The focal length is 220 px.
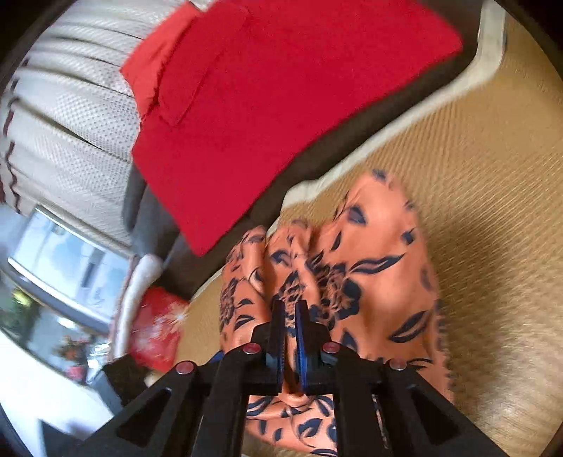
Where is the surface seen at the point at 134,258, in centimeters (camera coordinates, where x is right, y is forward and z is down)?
(-61.7, 74.9, 5.8)

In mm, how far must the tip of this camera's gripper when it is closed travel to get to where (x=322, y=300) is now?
65

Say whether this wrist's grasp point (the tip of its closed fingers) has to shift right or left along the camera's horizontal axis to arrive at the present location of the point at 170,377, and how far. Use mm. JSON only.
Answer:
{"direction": "left", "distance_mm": 41}

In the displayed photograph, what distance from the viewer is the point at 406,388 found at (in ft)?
0.175

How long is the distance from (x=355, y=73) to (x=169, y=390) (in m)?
0.412

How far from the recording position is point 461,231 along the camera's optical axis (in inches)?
5.12

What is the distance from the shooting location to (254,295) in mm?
232

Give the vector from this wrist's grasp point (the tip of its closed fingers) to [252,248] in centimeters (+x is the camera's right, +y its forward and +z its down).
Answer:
(-4.1, 14.9, -3.2)

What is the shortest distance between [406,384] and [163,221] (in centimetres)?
78.3

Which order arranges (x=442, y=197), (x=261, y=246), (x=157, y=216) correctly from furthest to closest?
(x=157, y=216) > (x=261, y=246) > (x=442, y=197)

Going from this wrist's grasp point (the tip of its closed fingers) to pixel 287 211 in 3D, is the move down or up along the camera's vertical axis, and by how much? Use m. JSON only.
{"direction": "up", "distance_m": 0.097}

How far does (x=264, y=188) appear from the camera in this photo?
448 millimetres

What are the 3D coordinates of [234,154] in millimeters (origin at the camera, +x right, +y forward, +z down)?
(-105, 431, -195)

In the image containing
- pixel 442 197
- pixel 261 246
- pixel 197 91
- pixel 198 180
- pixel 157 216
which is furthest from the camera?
pixel 157 216

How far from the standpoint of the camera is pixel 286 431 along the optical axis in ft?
0.461

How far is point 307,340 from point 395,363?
0.040 metres

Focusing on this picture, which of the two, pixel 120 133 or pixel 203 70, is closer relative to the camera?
pixel 203 70

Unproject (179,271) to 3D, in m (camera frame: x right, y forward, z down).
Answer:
(-0.384, 0.735, 0.100)

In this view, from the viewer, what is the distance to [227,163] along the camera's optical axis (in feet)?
1.483

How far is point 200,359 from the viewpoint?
45.8 cm

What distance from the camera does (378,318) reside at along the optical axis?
0.133m

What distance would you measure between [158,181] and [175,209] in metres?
0.113

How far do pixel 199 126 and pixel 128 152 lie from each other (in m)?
0.548

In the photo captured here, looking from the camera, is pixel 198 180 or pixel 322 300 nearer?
pixel 322 300

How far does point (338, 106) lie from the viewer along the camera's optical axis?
0.973 ft

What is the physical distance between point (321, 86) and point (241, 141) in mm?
199

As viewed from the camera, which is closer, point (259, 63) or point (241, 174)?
point (259, 63)
